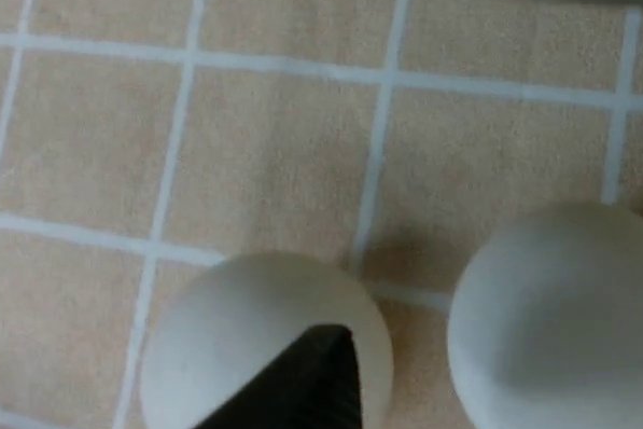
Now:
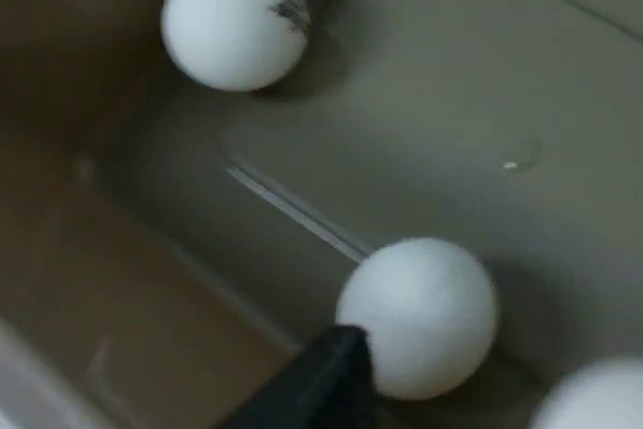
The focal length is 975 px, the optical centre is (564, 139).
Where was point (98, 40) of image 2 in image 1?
out of view
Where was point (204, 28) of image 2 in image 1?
out of view
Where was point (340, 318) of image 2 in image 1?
on the gripper
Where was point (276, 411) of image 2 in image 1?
on the gripper
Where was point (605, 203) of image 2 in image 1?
out of view
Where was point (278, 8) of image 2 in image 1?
out of view
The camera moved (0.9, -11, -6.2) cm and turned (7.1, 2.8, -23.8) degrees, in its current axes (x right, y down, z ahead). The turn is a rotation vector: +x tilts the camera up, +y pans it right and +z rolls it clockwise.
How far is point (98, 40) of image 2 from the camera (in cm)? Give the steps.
Match in image 1: out of view, so can't triangulate
Depth by eye ≈ 29.7 cm
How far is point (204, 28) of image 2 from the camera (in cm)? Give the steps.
Match in image 1: out of view, so can't triangulate
Depth by eye ≈ 27.8 cm
